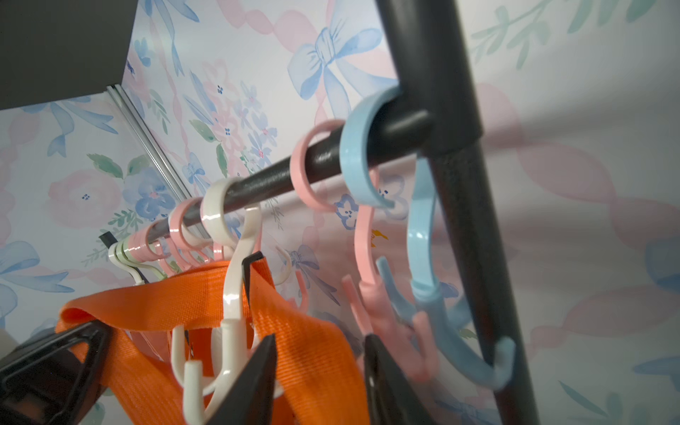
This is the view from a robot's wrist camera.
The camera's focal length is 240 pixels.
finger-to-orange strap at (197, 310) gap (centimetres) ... 13
